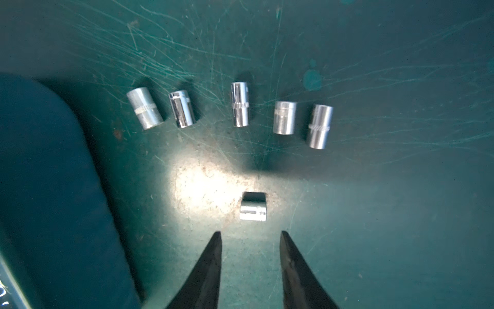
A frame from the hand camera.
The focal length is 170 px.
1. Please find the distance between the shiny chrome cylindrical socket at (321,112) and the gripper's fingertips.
0.086 meters
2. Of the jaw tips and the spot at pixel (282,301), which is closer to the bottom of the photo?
the spot at pixel (282,301)
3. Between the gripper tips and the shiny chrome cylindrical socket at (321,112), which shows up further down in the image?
the gripper tips
